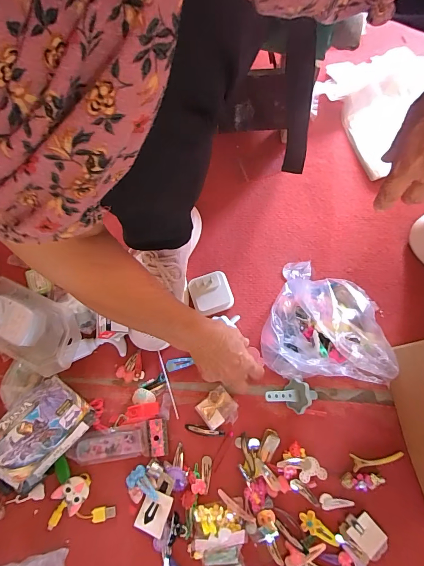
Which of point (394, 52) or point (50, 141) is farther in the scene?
point (394, 52)

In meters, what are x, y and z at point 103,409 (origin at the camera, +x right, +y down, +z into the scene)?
(-0.163, 0.189, 0.495)

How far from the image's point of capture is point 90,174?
152 millimetres

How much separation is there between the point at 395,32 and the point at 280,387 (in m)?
0.75

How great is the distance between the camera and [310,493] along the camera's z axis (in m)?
0.46

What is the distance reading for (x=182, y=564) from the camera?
0.45 m

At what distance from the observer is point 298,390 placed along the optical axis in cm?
47.8

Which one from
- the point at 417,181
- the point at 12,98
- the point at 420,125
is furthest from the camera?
the point at 417,181

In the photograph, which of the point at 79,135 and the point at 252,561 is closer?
the point at 79,135

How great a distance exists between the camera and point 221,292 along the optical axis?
51.4 centimetres

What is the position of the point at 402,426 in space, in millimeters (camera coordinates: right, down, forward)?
(274, 206, 474)

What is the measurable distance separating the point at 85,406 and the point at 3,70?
440 millimetres

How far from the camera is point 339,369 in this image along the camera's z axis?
0.45 meters

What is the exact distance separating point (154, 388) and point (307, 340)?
0.793 ft

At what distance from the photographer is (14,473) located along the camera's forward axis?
403 mm

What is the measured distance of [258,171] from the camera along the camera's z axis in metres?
0.61

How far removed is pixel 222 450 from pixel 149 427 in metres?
0.11

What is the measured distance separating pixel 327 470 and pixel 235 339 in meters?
0.23

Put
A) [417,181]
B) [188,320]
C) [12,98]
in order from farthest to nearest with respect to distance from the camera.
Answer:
[188,320] → [417,181] → [12,98]

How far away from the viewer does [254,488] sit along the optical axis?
45.4 cm

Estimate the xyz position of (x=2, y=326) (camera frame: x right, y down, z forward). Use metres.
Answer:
(-0.307, 0.064, 0.483)

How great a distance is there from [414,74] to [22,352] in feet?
2.83

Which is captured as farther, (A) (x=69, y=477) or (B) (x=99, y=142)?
(A) (x=69, y=477)
